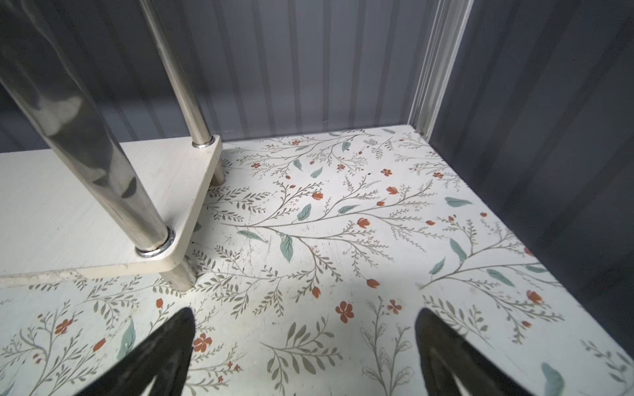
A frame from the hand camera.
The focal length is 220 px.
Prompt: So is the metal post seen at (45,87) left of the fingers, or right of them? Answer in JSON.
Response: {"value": "left"}

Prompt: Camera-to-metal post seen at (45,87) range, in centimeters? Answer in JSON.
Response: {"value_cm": 10.4}

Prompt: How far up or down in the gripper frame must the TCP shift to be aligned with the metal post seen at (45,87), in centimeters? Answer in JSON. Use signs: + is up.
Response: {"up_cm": 8.2}

